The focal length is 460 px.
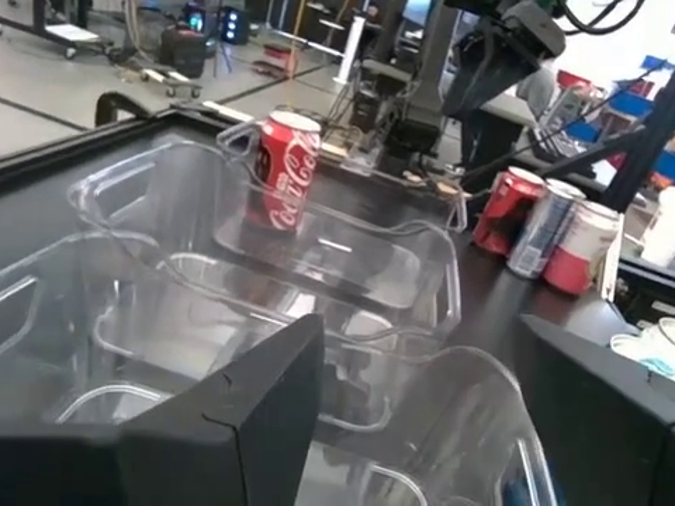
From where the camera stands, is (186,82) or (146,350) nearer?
(146,350)

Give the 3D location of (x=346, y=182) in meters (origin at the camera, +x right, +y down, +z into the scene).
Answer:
(0.016, -0.114, 0.740)

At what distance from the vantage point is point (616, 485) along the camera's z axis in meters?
0.064

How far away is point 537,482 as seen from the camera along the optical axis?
19.1 cm

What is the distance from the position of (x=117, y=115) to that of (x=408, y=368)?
64.7 cm

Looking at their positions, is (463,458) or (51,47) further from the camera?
(51,47)

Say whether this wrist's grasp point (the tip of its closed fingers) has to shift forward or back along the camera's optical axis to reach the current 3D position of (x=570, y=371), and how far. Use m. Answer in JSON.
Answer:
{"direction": "back", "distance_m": 0.033}

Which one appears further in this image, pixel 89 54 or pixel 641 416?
pixel 89 54

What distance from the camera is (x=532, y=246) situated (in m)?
0.608

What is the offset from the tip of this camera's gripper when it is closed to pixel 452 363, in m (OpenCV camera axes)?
(0.047, 0.044, 0.152)

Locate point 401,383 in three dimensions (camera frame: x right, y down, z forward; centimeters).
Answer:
(4.0, 8.0, 27.6)

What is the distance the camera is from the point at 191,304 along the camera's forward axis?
286mm

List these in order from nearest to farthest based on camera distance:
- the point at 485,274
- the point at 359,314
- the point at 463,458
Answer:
the point at 463,458 < the point at 359,314 < the point at 485,274

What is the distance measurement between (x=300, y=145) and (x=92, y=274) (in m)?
0.286

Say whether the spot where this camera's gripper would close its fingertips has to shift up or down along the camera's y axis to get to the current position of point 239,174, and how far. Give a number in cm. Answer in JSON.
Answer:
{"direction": "up", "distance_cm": 9.4}

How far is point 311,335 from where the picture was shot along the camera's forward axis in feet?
0.302

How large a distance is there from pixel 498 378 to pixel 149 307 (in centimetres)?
21.3

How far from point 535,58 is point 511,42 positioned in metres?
0.027

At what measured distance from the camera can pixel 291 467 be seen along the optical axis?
0.082 metres

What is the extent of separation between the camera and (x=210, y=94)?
12.099 ft

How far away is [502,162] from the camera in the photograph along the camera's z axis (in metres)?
1.003

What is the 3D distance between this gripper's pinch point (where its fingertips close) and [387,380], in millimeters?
180

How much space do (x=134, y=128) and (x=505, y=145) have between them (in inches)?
33.46

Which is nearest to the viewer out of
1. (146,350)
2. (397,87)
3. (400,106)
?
(146,350)

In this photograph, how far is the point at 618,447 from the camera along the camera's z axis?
6.3 centimetres

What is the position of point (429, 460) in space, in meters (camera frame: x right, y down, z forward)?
(0.059, 0.132, 0.284)

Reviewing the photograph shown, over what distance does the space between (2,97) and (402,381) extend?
350.7 centimetres
